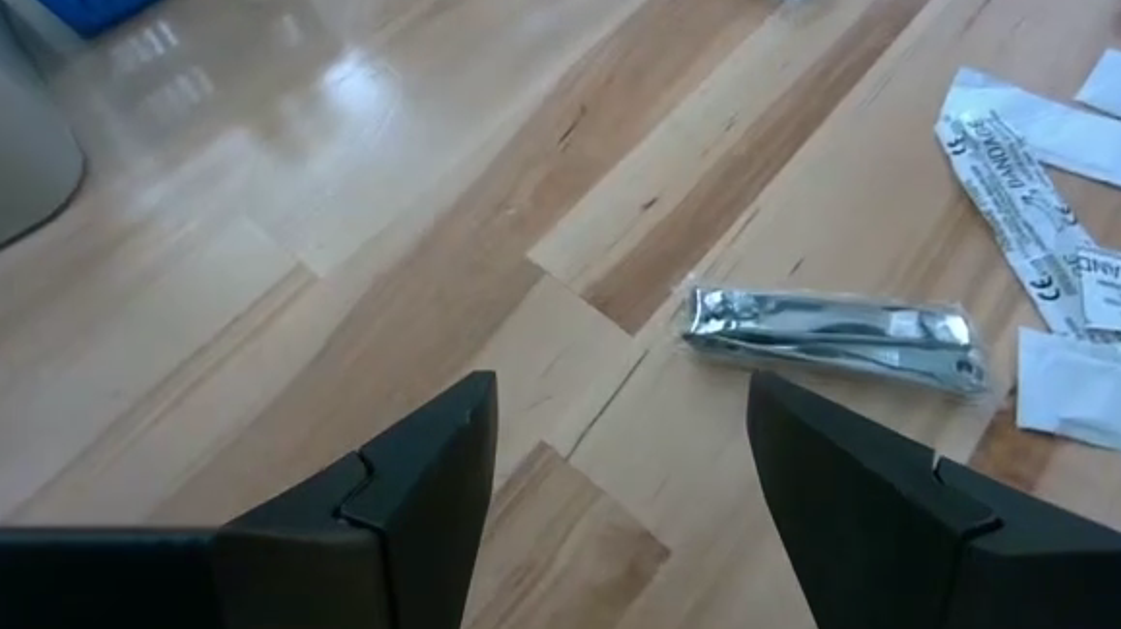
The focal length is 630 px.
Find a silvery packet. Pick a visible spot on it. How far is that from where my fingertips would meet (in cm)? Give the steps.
Where the fingertips would meet: pixel (620, 407), depth ~ 11.0 cm
Silvery packet: pixel (833, 333), depth ~ 17.4 cm
Forward = object depth - fingertip depth = 17.4 - 11.0 = 6.4 cm
Right of the fingertips ~ 6.5 cm
Down from the fingertips ~ -0.9 cm
Total distance = sqrt(forward**2 + right**2 + down**2) = sqrt(6.4**2 + 6.5**2 + (-0.9)**2) = 9.2 cm
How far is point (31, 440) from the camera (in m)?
0.179
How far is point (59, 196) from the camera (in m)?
0.217
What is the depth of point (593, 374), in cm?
17.8
